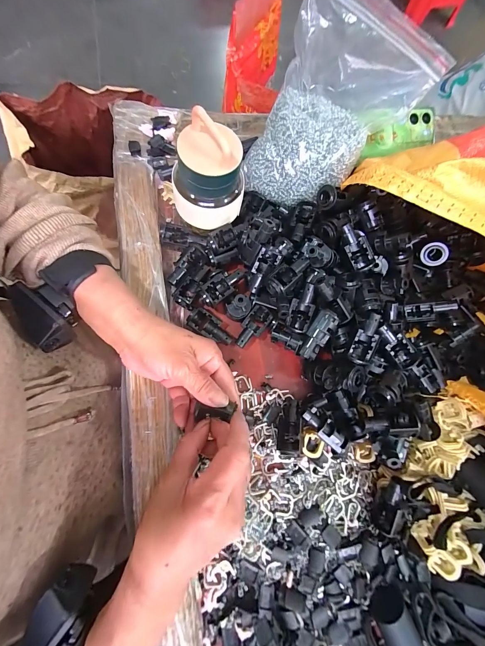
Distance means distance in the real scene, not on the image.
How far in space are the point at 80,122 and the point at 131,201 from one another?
1.630ft

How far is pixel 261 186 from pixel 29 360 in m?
0.294

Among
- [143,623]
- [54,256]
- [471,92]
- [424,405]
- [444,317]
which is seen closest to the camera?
[143,623]

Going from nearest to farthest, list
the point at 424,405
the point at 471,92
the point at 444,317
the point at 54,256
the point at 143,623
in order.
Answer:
the point at 143,623 < the point at 54,256 < the point at 424,405 < the point at 444,317 < the point at 471,92

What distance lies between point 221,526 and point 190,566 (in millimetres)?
38

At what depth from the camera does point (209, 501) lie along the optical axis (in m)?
0.186

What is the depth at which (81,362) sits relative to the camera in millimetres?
286

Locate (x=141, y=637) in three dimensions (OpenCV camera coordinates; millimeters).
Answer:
(-64, 199, 198)

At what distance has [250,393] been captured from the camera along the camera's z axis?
1.022ft

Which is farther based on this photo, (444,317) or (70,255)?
(444,317)

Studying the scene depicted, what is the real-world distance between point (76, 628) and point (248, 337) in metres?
0.249

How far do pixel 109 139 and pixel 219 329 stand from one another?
26.41 inches

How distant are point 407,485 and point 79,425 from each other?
0.313 meters

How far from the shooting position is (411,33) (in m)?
0.223

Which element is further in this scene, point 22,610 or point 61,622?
point 22,610

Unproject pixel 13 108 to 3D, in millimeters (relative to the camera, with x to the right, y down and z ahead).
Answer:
(-440, -416, 495)

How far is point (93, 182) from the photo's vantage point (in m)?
0.505

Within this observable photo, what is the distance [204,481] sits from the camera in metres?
0.193

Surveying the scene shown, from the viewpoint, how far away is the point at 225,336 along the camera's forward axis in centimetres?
30.3

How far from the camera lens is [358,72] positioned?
26.0 centimetres

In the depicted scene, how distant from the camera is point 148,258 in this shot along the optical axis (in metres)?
0.308

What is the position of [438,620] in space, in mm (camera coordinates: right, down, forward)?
(178, 267, 272)

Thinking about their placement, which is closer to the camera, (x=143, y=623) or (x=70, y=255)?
(x=143, y=623)
